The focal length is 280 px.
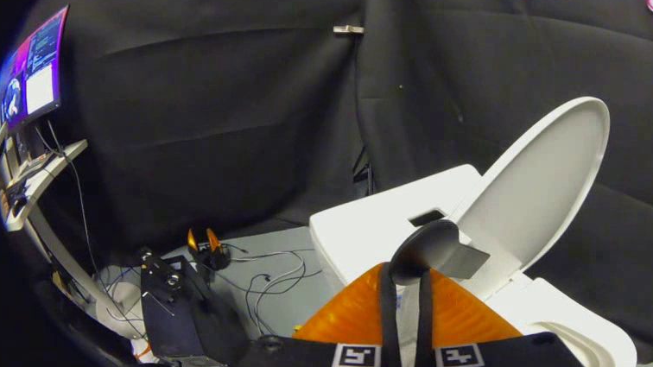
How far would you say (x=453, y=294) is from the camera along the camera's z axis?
4.14 inches

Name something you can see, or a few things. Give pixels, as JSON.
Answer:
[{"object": "lid", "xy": [541, 181]}]

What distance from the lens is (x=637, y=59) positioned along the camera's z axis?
0.239m

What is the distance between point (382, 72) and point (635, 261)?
109.6 centimetres

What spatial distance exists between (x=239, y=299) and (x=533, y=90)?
1300 millimetres

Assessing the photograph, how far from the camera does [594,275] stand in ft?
1.499

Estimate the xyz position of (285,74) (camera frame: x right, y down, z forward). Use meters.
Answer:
(-0.163, -0.420, 0.917)

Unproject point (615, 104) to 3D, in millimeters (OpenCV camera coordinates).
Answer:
(579, -181, 329)

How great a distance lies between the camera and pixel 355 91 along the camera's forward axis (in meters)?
1.057

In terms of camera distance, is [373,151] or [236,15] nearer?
[236,15]

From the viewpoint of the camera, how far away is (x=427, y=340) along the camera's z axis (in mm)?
76

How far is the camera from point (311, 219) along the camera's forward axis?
0.476 meters

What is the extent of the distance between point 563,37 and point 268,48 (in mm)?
873

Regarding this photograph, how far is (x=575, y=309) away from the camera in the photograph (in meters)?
0.314

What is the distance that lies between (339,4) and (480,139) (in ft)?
2.413

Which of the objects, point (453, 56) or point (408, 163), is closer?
point (453, 56)

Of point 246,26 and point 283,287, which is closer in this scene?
point 246,26

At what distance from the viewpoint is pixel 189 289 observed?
686 mm
